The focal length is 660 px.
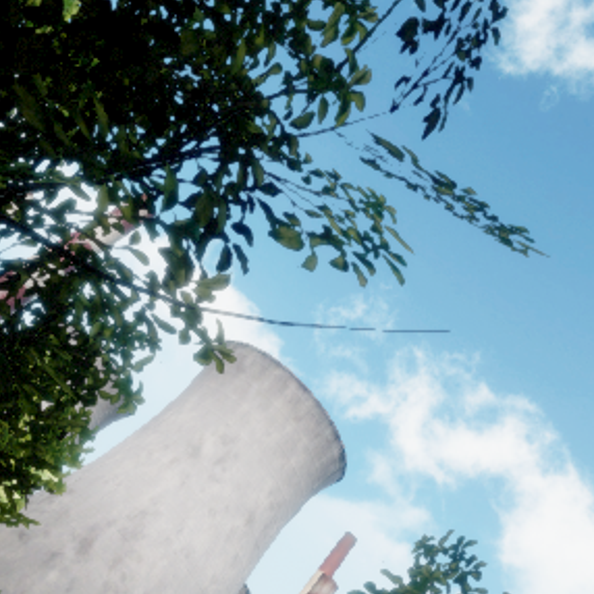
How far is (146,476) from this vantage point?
78.6 metres

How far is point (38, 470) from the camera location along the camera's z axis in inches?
405

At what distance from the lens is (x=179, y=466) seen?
79.9 meters

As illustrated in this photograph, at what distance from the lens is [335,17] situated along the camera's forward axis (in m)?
3.49

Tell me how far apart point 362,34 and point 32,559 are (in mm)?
73989

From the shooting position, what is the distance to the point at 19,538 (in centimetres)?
7140

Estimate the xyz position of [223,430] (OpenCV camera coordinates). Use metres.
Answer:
(-8.57, 15.03, 83.30)

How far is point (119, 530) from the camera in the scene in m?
73.5

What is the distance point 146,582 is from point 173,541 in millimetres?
4613

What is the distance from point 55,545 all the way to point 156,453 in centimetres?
1399

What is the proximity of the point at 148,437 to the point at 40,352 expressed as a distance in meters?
81.6

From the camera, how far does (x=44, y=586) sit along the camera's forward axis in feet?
222

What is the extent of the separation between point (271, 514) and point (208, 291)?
84.0m

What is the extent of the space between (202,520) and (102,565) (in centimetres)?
1124

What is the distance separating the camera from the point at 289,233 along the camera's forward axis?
13.7ft

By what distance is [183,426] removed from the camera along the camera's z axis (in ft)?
275

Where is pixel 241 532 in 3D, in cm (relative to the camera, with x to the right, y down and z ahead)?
(-596, 2556, 8068)

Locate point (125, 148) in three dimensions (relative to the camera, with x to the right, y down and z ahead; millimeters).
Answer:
(-877, -785, 3380)
